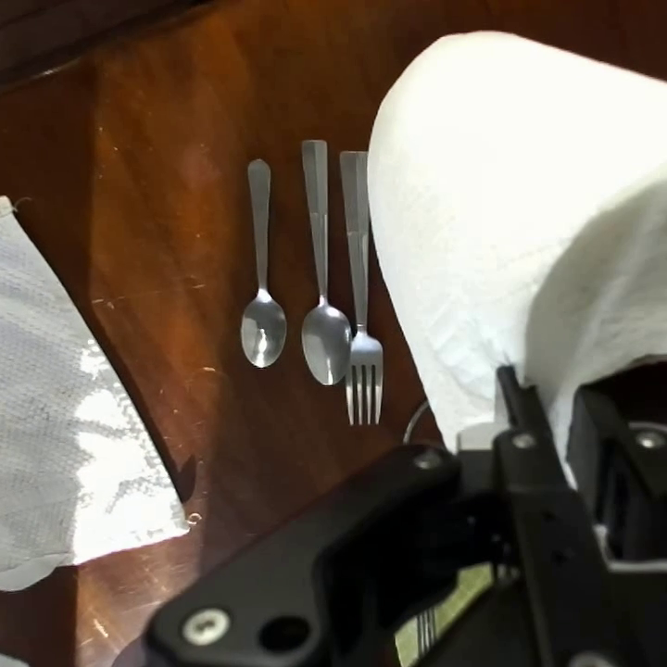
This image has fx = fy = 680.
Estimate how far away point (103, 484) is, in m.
0.501
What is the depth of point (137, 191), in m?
0.425
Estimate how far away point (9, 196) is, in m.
0.421
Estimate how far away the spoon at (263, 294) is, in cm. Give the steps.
Actual span ≈ 13.3 cm
Endpoints: (263, 161), (263, 367)
Apparent span = 367 - 161 = 206 px
Depth = focal length · actual span / apparent span = 680 · 13.3 / 206 = 43.9 cm
